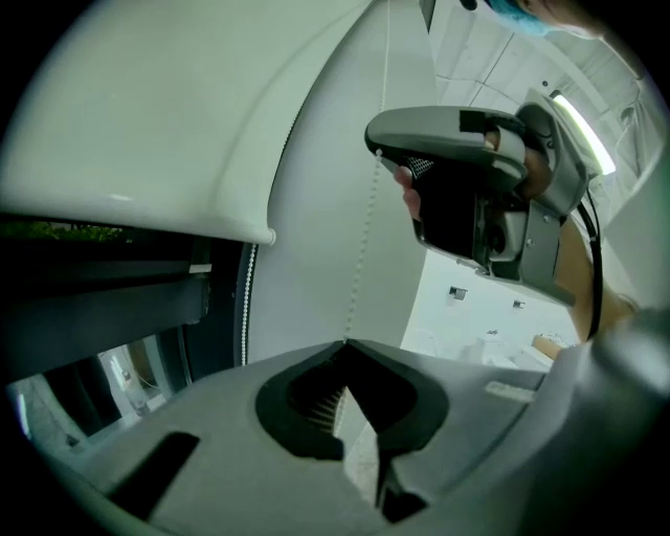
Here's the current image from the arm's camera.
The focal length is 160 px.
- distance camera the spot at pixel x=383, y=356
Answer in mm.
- ~81 mm
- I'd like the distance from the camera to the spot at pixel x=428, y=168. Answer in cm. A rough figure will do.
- ~9 cm
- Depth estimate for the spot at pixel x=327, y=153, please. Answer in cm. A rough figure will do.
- ~20 cm
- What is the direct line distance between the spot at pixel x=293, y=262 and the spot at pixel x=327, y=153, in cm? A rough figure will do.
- ~16 cm
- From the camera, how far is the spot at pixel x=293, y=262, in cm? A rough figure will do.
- ~21 cm
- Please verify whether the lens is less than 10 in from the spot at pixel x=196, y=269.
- yep
